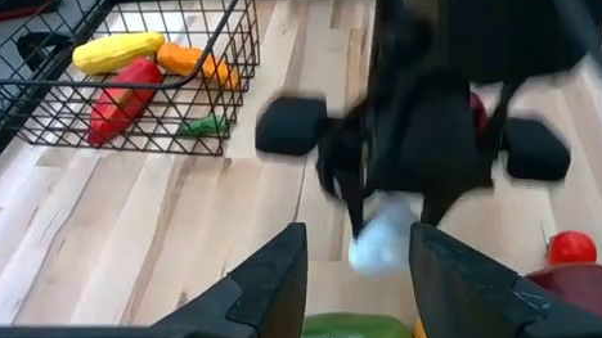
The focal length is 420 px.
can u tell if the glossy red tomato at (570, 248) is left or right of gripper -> right
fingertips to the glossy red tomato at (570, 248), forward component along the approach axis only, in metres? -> 0.172 metres
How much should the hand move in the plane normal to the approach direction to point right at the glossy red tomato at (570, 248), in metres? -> 0.174 metres right, then 0.106 metres down
